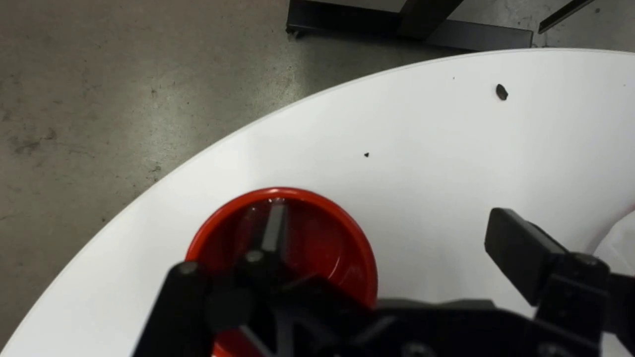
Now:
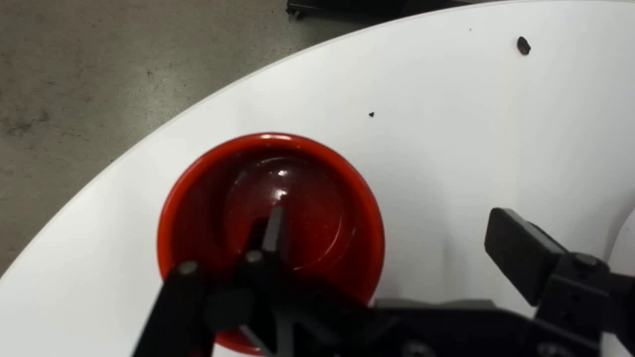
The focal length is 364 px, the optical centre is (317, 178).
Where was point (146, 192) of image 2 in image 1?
[165, 226]
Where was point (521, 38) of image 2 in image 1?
[499, 86]
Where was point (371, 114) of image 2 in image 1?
[366, 154]
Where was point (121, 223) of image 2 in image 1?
[143, 254]
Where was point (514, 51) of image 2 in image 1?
[494, 97]
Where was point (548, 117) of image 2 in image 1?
[525, 155]
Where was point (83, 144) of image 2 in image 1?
[89, 161]
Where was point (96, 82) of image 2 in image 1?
[102, 101]
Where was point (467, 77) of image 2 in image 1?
[452, 120]
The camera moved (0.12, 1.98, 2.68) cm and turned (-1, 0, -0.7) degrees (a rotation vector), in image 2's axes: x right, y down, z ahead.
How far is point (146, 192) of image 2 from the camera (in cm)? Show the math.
In image 1: (165, 226)
Lens distortion: small
Without the rotation = (165, 226) rotated by (1, 0, 0.7) degrees = (165, 218)
Shift in y = 218 - 192 = 26 px
Pixels from centre = 218 - 178 = 40 px
Depth = (focal length * move down - pixels from centre * move ahead) / shift = (364 * 1.98 - 40 * 2.68) / 26 = (720.72 - 107.2) / 26 = 613.52 / 26 = 23.6 cm
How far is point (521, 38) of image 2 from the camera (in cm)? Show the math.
In image 1: (499, 86)
Lens distortion: small
Without the rotation = (499, 86) rotated by (1, 0, 0.7) degrees = (501, 81)
Shift in y = 81 - 38 = 43 px
Pixels from centre = 81 - 178 = -97 px
Depth = (focal length * move down - pixels from centre * move ahead) / shift = (364 * 1.98 - (-97) * 2.68) / 43 = (720.72 - (-259.96)) / 43 = 980.68 / 43 = 22.8 cm
